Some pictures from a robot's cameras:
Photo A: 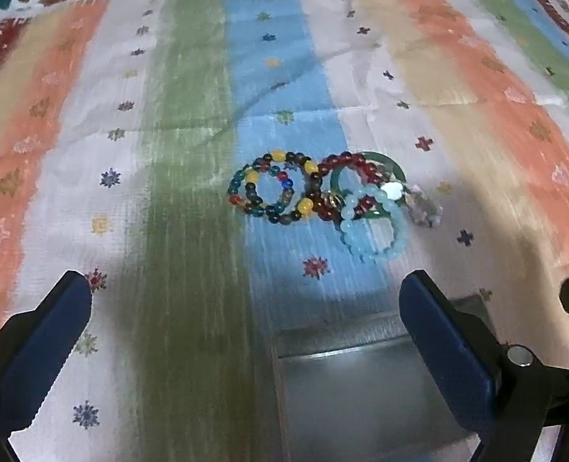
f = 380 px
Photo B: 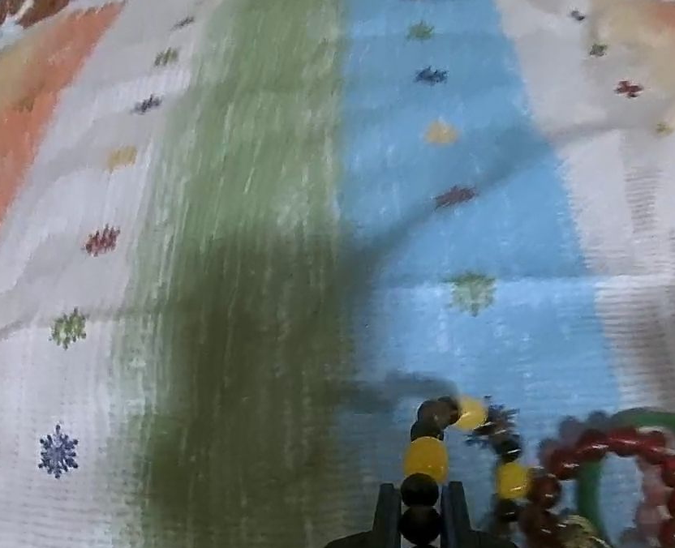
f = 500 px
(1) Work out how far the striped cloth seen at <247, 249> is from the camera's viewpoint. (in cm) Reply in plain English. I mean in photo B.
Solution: In camera coordinates, the striped cloth seen at <247, 249> has a depth of 23.8cm.
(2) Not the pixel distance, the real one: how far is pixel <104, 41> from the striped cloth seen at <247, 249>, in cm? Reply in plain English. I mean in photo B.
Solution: The segment joining pixel <104, 41> and the striped cloth seen at <247, 249> has a length of 31.6cm.
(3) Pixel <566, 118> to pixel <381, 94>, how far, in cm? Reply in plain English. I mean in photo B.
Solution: Taking depth into account, pixel <566, 118> and pixel <381, 94> are 11.5cm apart.
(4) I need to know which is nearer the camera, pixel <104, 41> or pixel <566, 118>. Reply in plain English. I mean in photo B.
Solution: Looking at pixel <104, 41> and pixel <566, 118>, what sits nearer the lens is pixel <566, 118>.
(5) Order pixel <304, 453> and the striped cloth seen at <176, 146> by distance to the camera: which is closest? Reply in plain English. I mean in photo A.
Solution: Depth-wise, of pixel <304, 453> and the striped cloth seen at <176, 146>, the nearer is pixel <304, 453>.
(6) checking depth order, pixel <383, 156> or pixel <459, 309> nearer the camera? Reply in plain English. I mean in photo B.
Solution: When pixel <383, 156> and pixel <459, 309> are compared by distance to the camera, the closer is pixel <459, 309>.
